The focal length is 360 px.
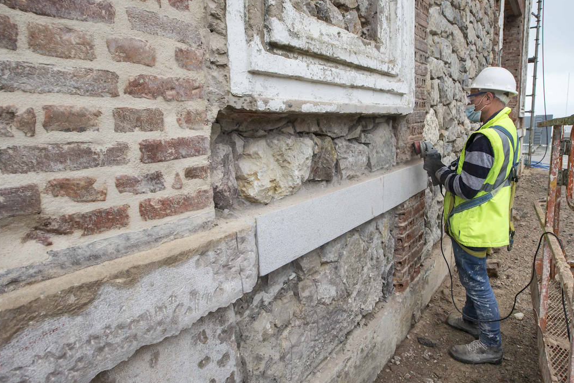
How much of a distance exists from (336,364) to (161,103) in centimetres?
172

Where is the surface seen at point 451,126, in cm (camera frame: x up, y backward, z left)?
(75, -398, -191)

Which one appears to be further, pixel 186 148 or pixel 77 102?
pixel 186 148

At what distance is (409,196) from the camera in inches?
108

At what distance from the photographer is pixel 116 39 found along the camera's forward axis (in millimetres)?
1000

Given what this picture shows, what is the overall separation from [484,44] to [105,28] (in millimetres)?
5744

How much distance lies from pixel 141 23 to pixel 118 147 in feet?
1.20

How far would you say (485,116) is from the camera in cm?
262

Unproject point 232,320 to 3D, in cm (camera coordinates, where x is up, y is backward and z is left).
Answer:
(-49, -139, 20)

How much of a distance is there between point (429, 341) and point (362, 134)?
184 centimetres

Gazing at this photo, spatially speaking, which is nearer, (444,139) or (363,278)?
(363,278)

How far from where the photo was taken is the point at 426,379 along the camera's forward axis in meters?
2.54

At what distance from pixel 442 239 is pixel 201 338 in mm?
3418

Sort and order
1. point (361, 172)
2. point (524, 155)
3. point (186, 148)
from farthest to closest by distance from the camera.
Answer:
point (524, 155)
point (361, 172)
point (186, 148)

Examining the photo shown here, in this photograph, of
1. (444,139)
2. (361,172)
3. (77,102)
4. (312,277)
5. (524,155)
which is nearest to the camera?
(77,102)

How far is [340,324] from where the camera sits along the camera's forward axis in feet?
7.19

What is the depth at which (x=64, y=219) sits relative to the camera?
97 cm

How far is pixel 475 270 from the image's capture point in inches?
103

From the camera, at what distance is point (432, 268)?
11.4 ft

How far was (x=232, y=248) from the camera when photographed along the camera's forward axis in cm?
132

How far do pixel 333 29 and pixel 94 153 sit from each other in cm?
136

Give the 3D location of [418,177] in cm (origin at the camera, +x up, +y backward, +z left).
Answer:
(12, -288, -109)

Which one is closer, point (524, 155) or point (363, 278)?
point (363, 278)
